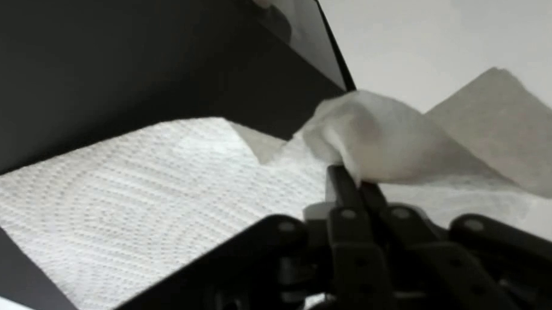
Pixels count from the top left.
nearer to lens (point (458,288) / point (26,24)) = Point (458,288)
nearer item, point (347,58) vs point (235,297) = Point (235,297)
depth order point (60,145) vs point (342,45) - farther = Point (342,45)
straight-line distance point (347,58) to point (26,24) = 291 mm
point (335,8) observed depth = 384 mm
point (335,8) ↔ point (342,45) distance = 34 mm
